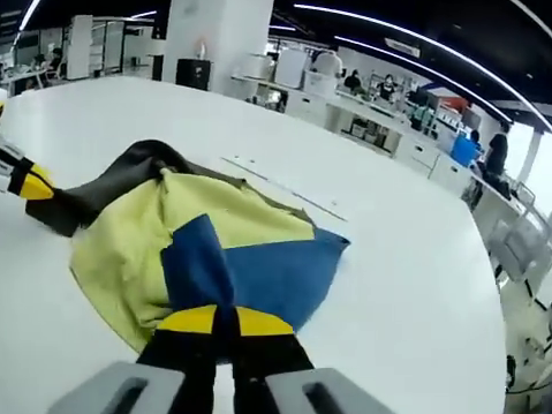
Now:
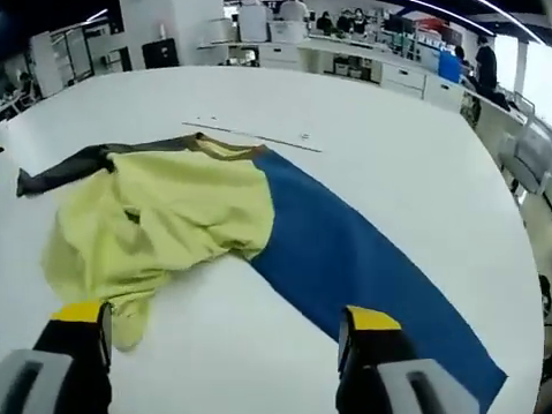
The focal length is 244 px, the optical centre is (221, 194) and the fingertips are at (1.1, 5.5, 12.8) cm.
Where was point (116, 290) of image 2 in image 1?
[159, 312]
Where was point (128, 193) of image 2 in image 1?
[176, 216]
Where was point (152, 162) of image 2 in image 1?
[200, 192]
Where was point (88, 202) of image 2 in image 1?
[134, 213]
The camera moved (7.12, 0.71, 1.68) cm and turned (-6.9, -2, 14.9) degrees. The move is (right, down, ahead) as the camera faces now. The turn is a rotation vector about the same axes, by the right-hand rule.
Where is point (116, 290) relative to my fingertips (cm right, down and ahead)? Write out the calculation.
Match in image 1: (159, 312)
Lens distortion: too large to triangulate
Depth ≈ 18.7 cm
Right of the camera ≈ -9.1 cm
Down from the camera ≈ 8.4 cm
From the fingertips = (right, down, depth) − fingertips = (-9.1, 8.4, 18.7) − (1.1, 5.5, 12.8) = (-10.2, 2.9, 5.9) cm
Between the fingers? no
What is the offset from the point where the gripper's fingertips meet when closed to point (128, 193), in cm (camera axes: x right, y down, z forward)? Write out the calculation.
Match in image 1: (176, 216)
Lens distortion: too large to triangulate
Depth ≈ 29.1 cm
Right of the camera ≈ -11.7 cm
Down from the camera ≈ -0.1 cm
From the fingertips = (right, down, depth) − fingertips = (-11.7, -0.1, 29.1) − (1.1, 5.5, 12.8) = (-12.8, -5.6, 16.3) cm
Between the fingers? no
